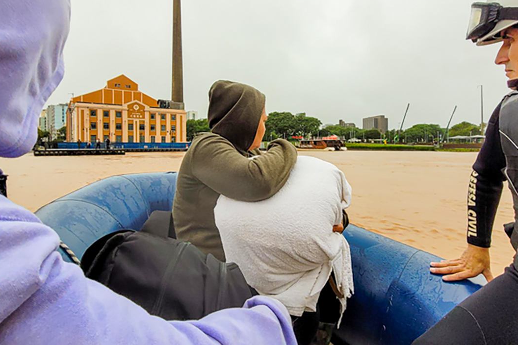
larger camera distance the white towel or the blue inflatable boat seen at (375, 257): the blue inflatable boat
depth reading for the surface at (10, 65): 80.6cm
real distance the blue inflatable boat seen at (375, 257) to the white towel seen at (292, 236): 52.6cm
the surface at (158, 274) depth (from camera): 93.0cm
the surface at (27, 7) camera distance: 81.6cm
the surface at (119, 240) → the surface at (158, 274) length: 13.9cm
